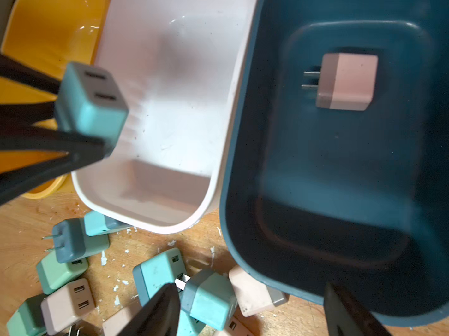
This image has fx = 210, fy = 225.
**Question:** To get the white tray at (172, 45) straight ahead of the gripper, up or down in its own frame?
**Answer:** up

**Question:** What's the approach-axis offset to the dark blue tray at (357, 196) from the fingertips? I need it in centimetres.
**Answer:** 10.5 cm

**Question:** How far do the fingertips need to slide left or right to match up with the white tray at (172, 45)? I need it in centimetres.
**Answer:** left by 10.4 cm

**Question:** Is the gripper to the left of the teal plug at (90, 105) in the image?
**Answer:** no

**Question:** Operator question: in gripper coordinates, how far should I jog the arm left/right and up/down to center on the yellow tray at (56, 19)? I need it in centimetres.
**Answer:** left by 28.0 cm, up by 13.6 cm

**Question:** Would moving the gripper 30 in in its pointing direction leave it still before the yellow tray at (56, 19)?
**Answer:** no

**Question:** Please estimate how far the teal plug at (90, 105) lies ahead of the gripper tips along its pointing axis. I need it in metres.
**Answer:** 0.062 m

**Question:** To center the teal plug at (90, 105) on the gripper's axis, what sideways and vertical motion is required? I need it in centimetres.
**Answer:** left by 9.3 cm, up by 6.6 cm

